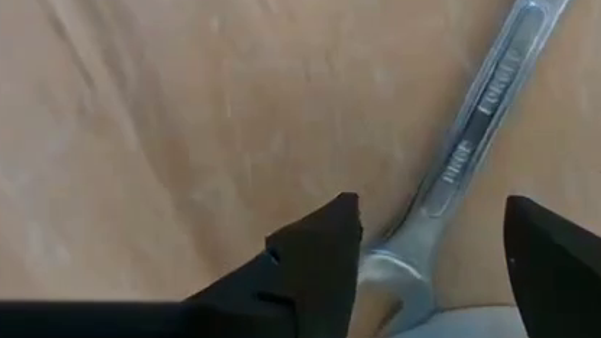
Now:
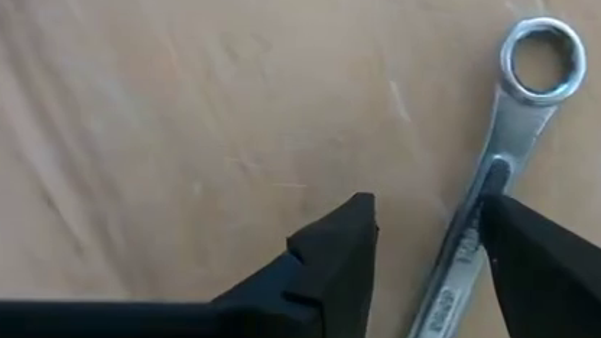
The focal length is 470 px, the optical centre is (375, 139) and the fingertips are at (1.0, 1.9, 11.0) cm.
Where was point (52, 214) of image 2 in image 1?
[62, 42]
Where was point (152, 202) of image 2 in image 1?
[169, 36]
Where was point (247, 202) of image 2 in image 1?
[267, 44]
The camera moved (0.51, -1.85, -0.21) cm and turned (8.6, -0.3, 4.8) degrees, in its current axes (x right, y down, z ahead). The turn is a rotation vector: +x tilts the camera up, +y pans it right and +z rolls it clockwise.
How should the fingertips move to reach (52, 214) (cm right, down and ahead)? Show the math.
Match in image 1: (62, 42)
Lens distortion: small
With the camera's turn undone = (62, 42) rotated by (-8.6, 0.3, -4.8) degrees = (66, 140)
Shift in y = 140 - 214 = -74 px
Pixels from centre = 140 - 139 = 1 px
Depth = (focal length * move down - pixels from centre * move ahead) / shift = (470 * (-1.85) - 1 * (-0.21)) / (-74) = (-869.5 - (-0.21)) / (-74) = -869.29 / (-74) = 11.7 cm
Right of the camera = (x - centre x) * depth / focal length = (52 - 375) * 11.7 / 470 = -8.0 cm
Down from the camera = (y - centre y) * depth / focal length = (214 - 139) * 11.7 / 470 = 1.9 cm
From the fingertips = (right, down, depth) - fingertips = (-8.0, 1.9, 11.7) - (1.0, 1.9, 11.0) = (-9.0, 0.0, 0.7) cm
Between the fingers? no
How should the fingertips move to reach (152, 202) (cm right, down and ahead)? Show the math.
Match in image 1: (169, 36)
Lens distortion: small
With the camera's turn undone = (169, 36) rotated by (-8.6, 0.3, -4.8) degrees = (171, 125)
Shift in y = 125 - 202 = -77 px
Pixels from centre = 125 - 139 = -14 px
Depth = (focal length * move down - pixels from centre * move ahead) / shift = (470 * (-1.85) - (-14) * (-0.21)) / (-77) = (-869.5 - 2.94) / (-77) = -872.44 / (-77) = 11.3 cm
Right of the camera = (x - centre x) * depth / focal length = (152 - 375) * 11.3 / 470 = -5.4 cm
Down from the camera = (y - centre y) * depth / focal length = (202 - 139) * 11.3 / 470 = 1.5 cm
From the fingertips = (right, down, depth) - fingertips = (-5.4, 1.5, 11.3) - (1.0, 1.9, 11.0) = (-6.4, -0.4, 0.3) cm
Between the fingers? no
